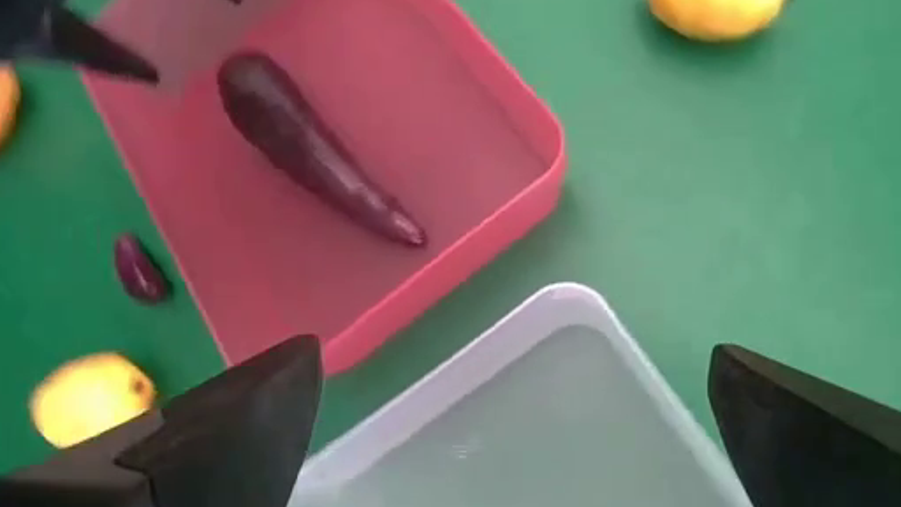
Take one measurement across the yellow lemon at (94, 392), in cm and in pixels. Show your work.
Physical span ~ 6.2 cm
Endpoints: (34, 420), (142, 371)
Span in the image = sqrt((142 - 34)**2 + (420 - 371)**2) = 119 px
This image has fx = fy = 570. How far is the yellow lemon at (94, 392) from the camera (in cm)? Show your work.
Depth = focal length * physical span / span in the image = 570 * 6.2 / 119 = 29.7 cm
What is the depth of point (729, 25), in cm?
26.8
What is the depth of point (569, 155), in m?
0.305
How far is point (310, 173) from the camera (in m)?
0.311
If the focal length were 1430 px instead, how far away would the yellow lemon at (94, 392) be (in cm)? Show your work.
Depth = focal length * physical span / span in the image = 1430 * 6.2 / 119 = 74.5 cm
